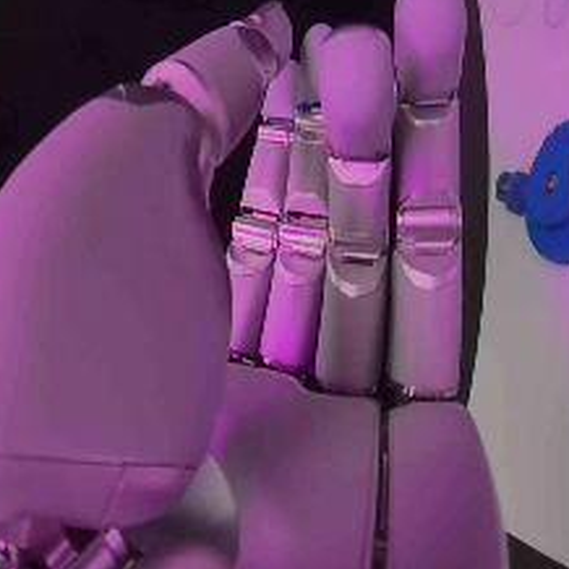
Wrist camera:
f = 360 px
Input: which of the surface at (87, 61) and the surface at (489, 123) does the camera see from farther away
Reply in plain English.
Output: The surface at (87, 61), I'd say.
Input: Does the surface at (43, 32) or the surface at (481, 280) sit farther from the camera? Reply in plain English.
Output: It's the surface at (43, 32).
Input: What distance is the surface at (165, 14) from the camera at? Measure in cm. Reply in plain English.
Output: 53.4 cm or so.
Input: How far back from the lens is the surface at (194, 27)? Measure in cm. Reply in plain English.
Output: Somewhere near 53.9 cm.
